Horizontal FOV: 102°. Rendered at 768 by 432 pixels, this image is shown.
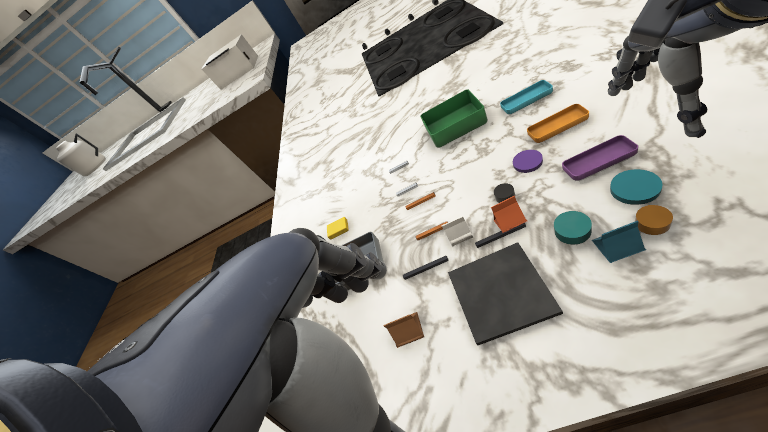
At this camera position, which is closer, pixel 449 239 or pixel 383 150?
pixel 449 239

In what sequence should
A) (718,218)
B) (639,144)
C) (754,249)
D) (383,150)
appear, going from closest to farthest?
(754,249) → (718,218) → (639,144) → (383,150)

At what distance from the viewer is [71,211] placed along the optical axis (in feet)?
8.394

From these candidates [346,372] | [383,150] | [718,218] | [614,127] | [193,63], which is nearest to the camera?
[346,372]

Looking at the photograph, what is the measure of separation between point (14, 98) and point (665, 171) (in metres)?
4.905

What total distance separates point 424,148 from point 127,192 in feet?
9.477

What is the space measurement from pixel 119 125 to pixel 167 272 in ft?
5.394

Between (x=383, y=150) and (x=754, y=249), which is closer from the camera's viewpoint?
(x=754, y=249)

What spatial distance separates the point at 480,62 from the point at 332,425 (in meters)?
1.126

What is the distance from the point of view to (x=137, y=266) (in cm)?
324.8

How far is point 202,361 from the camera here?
2.76 inches

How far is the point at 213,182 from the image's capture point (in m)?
2.723

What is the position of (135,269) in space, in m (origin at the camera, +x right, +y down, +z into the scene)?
(-2.609, 0.562, 3.272)

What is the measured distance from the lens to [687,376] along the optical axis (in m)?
0.380

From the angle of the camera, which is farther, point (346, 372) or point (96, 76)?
point (96, 76)

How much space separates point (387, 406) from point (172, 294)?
299.4 cm

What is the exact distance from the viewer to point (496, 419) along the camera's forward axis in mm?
439

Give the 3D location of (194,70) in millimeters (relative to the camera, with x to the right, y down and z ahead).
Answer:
(-1848, -1419, 3039)

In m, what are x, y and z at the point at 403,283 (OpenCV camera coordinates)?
(0.040, 0.139, 0.643)

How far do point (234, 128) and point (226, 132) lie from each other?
73mm

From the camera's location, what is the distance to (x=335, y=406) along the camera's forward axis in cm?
9.1

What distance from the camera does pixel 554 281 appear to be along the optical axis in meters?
0.513

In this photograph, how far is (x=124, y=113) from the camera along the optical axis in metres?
3.194
